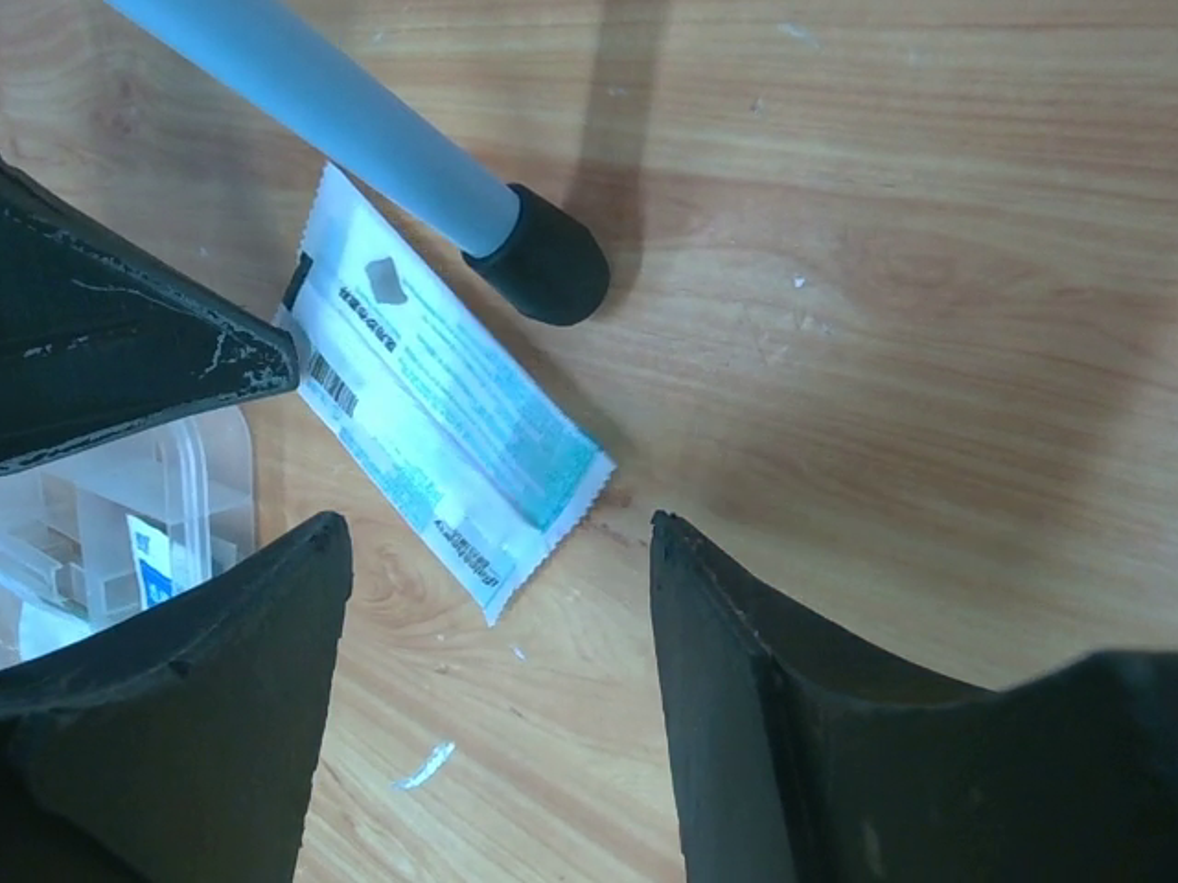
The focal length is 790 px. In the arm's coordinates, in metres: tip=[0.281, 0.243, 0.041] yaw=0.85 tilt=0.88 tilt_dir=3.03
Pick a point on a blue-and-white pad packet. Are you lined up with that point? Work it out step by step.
Blue-and-white pad packet: pixel (479, 458)
Where the gripper would land if lowered vertically: (562, 501)
Gap right in the image ≈ -0.022 m
Gap up in the image ≈ 0.007 m
Image right, in the arm's axes = (cos(yaw), sin(yaw)) = (cos(0.85), sin(0.85)) = (0.660, 0.751)
Image up, in the arm's axes = (-sin(yaw), cos(yaw)) = (-0.751, 0.660)
Move = gap right * image right + gap up * image up = -0.022 * (0.660, 0.751) + 0.007 * (-0.751, 0.660) = (-0.020, -0.012) m
Goal = tip + move = (0.281, 0.243) + (-0.020, -0.012) = (0.261, 0.231) m
Length of the move = sqrt((-0.020)^2 + (-0.012)^2) = 0.023 m
Lined up (within 0.02 m)? 0.023 >= 0.02, so no
